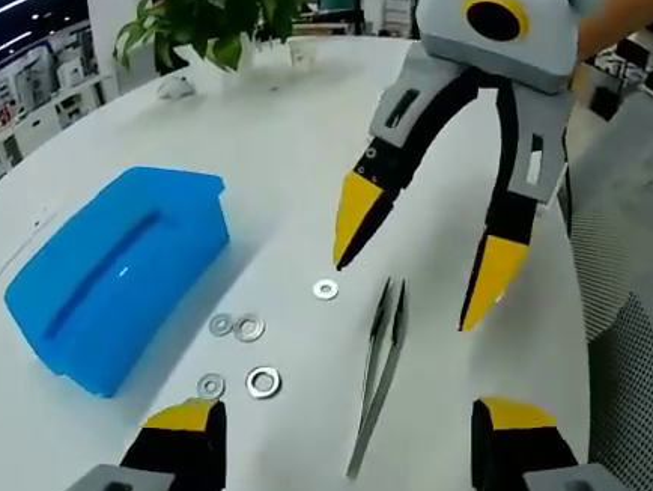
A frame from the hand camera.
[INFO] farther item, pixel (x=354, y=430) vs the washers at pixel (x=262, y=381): The washers at pixel (x=262, y=381)
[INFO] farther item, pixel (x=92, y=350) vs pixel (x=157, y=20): Pixel (x=157, y=20)
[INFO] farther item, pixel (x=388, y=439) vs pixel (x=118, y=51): Pixel (x=118, y=51)
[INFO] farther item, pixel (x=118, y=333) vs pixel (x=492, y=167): Pixel (x=492, y=167)
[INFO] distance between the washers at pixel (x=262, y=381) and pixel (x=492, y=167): 32 cm
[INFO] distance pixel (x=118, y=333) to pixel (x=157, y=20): 59 cm
